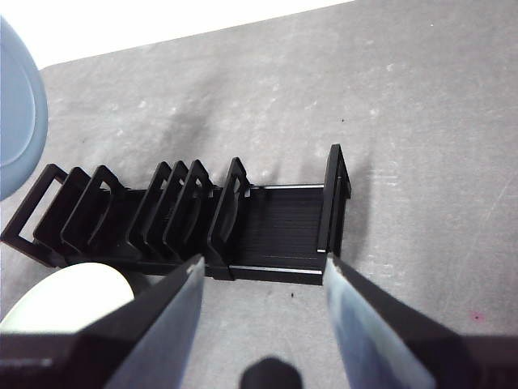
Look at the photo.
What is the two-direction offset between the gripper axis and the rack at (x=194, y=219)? It's 8.0 centimetres left and 10.5 centimetres down.
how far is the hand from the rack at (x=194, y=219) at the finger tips 29.1 centimetres, roughly.
